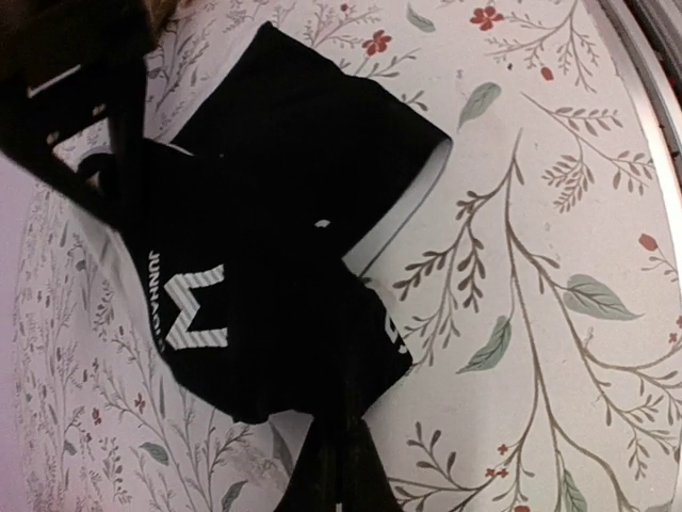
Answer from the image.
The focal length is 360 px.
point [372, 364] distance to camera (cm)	13.0
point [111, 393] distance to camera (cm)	23.2
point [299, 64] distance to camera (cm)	19.8
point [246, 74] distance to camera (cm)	21.8
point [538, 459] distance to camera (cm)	10.9
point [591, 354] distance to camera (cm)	10.9
